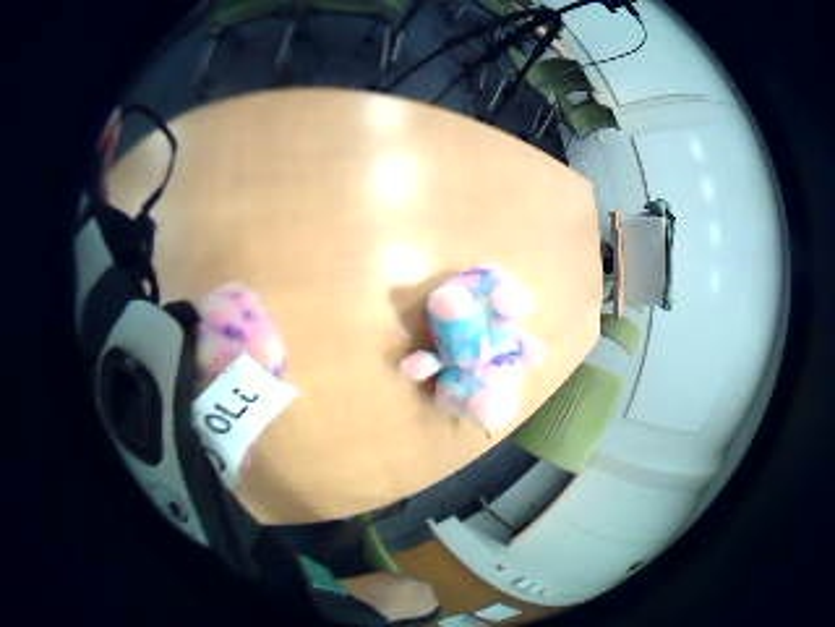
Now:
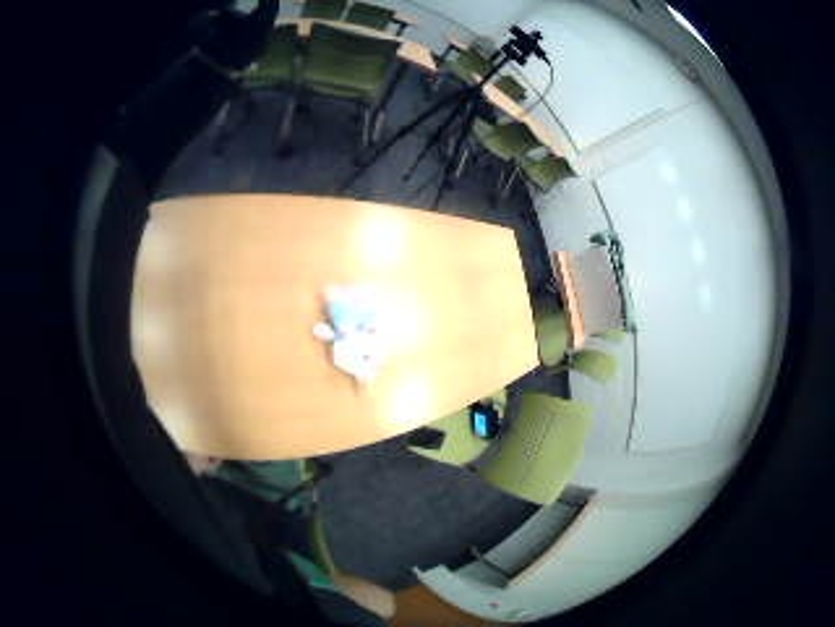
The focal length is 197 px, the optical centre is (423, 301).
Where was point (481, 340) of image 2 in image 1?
[573, 321]
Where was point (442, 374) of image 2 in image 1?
[540, 370]
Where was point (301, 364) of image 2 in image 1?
[374, 411]
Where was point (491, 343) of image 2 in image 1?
[578, 323]
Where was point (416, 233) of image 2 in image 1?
[530, 168]
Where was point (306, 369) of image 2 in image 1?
[384, 416]
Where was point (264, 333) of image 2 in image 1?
[291, 376]
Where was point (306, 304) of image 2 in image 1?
[376, 301]
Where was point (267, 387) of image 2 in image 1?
[319, 456]
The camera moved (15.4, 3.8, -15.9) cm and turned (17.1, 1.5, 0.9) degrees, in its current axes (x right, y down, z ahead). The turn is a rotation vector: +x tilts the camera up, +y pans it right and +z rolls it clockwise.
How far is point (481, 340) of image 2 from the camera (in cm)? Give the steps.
In image 1: (573, 321)
Lens distortion: too large to triangulate
Depth ~ 48.1 cm
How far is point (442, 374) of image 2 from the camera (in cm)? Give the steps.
In image 1: (540, 370)
Lens distortion: too large to triangulate
Depth ~ 41.0 cm
